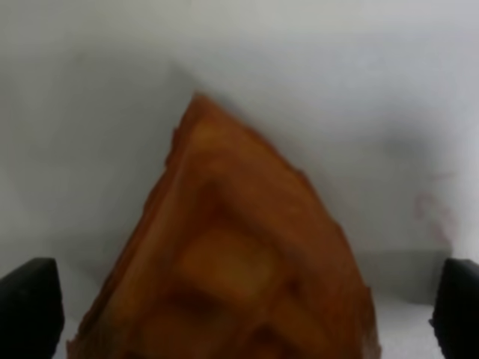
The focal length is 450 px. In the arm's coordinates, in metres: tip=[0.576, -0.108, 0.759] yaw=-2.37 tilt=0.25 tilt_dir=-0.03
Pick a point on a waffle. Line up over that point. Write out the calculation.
Waffle: pixel (240, 262)
Going straight down, the gripper lands at: (250, 293)
Offset right in the image ≈ 0.000 m
Offset up in the image ≈ 0.019 m
Image right, in the arm's axes = (cos(yaw), sin(yaw)) = (cos(-2.37), sin(-2.37)) = (-0.717, -0.697)
Image up, in the arm's axes = (-sin(yaw), cos(yaw)) = (0.697, -0.717)
Move = offset right × image right + offset up × image up = 0.000 × (-0.717, -0.697) + 0.019 × (0.697, -0.717) = (0.013, -0.014) m
Target = tip + move = (0.576, -0.108) + (0.013, -0.014) = (0.589, -0.122) m
Length of the move = √(0.013² + (-0.014)²) = 0.019 m
Lined up to begin with (within 0.02 m)? 0.019 < 0.02, so yes
